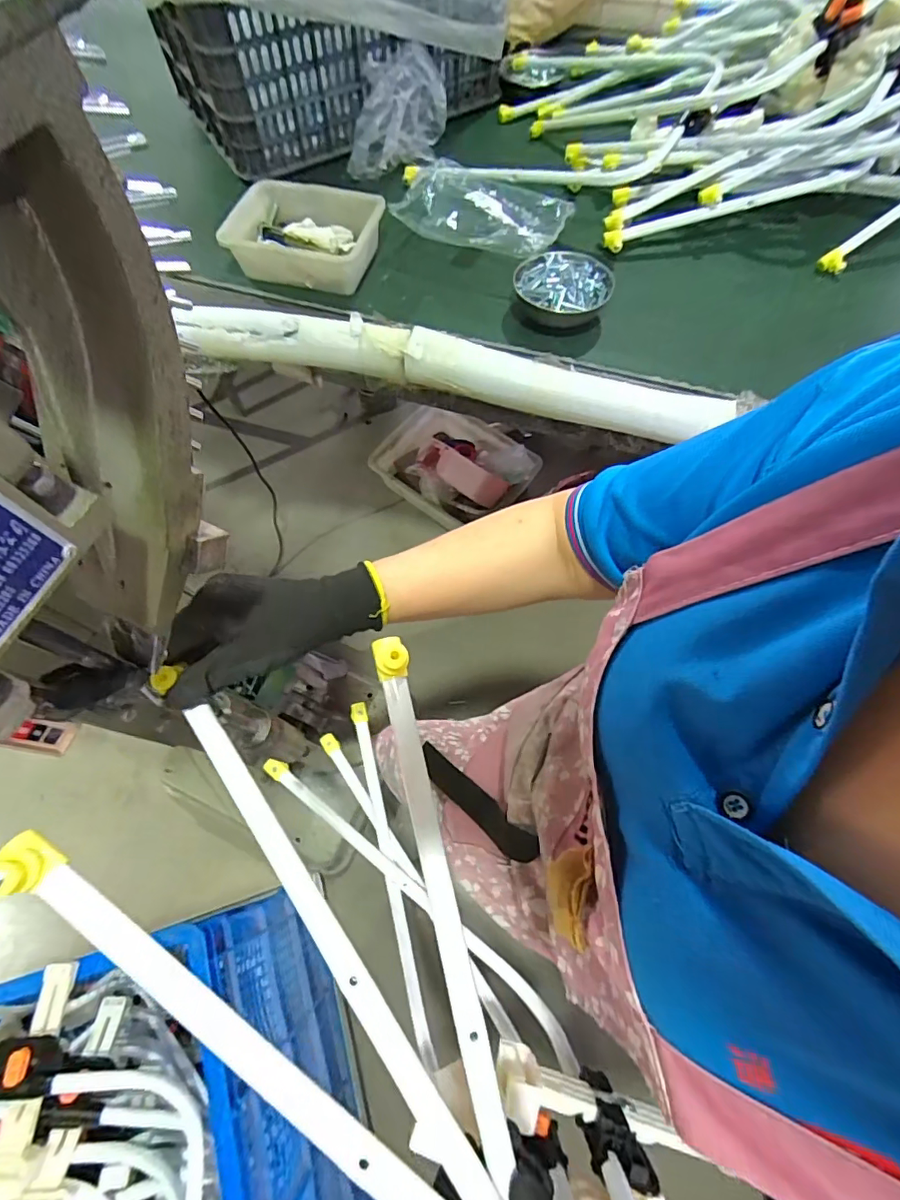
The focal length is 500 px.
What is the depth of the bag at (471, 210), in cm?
85.3
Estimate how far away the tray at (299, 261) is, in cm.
84.4
